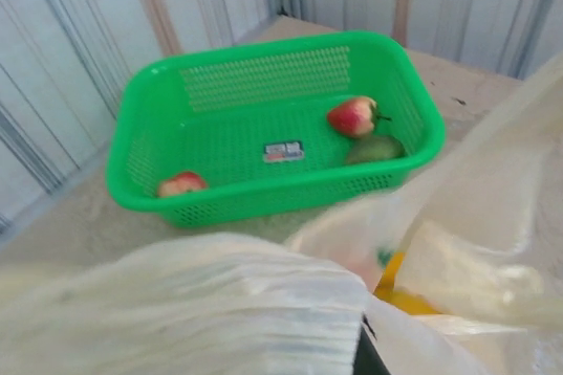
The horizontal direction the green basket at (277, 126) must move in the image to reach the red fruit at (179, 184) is left.
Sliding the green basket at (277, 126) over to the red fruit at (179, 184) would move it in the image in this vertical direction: down.
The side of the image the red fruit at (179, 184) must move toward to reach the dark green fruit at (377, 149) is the right.
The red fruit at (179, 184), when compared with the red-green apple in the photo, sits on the left.
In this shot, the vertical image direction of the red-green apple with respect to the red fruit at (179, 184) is up.
